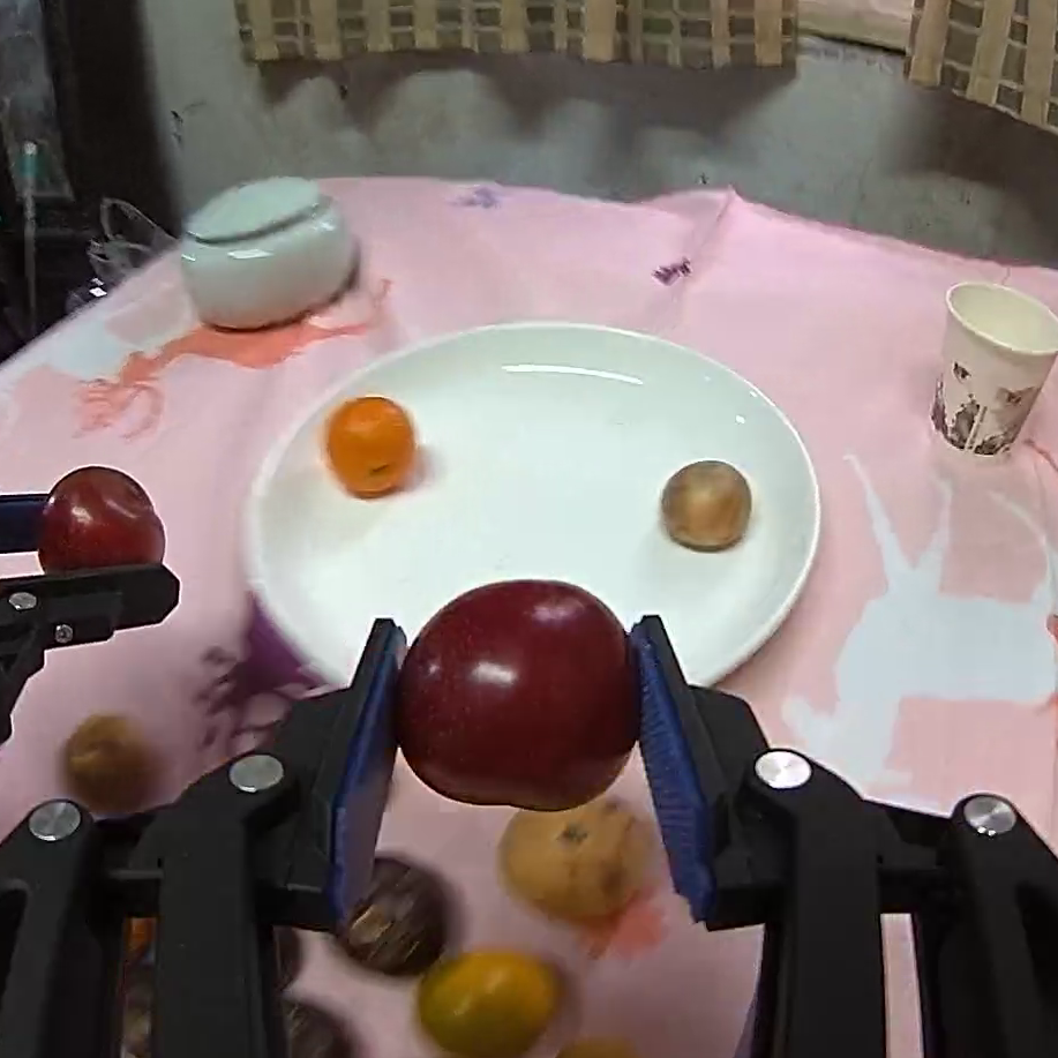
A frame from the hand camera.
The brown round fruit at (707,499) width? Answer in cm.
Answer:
3.9
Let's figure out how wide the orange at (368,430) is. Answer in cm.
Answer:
4.4
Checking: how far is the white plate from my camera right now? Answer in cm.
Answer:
37.3
